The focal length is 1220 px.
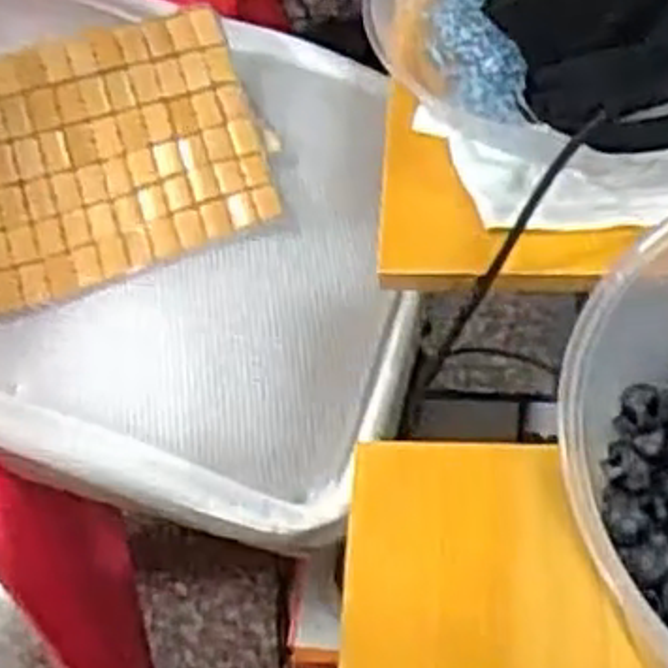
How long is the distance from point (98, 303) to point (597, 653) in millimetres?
437

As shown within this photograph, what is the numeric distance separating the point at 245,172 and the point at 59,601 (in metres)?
0.323

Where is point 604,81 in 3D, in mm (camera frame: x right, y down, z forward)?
(131, -122, 581)

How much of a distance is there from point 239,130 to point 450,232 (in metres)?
0.285

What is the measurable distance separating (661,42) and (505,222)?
0.119 metres

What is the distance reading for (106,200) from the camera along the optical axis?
33.58 inches

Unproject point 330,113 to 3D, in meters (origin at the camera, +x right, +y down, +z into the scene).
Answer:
(-0.003, -0.169, 0.927)

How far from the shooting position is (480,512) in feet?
1.661

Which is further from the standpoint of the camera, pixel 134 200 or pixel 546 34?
pixel 134 200

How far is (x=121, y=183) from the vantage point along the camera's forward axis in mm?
858

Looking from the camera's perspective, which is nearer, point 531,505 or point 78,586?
point 531,505

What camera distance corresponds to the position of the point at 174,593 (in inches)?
41.75

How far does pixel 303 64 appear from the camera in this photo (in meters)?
0.925

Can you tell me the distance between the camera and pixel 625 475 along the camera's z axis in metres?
0.427

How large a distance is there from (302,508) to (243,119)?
0.292 metres

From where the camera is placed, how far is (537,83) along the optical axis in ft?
1.957

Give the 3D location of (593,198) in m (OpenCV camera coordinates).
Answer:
(0.134, -0.070, 0.628)

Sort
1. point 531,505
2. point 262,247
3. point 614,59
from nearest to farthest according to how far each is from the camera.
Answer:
point 531,505, point 614,59, point 262,247

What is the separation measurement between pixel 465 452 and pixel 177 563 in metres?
0.611

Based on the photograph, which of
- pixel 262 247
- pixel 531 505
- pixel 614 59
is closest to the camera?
pixel 531 505

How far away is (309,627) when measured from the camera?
0.819m

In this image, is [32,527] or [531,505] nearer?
[531,505]

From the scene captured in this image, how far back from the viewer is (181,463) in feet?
2.414
